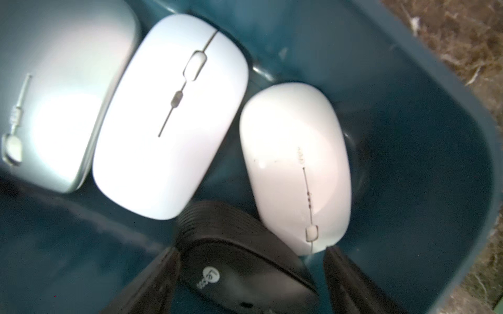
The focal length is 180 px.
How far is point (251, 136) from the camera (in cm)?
9.7
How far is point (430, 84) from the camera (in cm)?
5.9
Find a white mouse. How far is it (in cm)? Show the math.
Pixel: (290, 132)
Edge pixels: (279, 84), (317, 252)
Size in pixels = √((317 - 279)² + (252 - 84)²) = 172 px
Actual size ≈ 9.8 cm
Depth = focal length · actual size / size in pixels = 180 · 9.8 / 172 = 10.3 cm
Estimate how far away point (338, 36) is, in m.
0.064
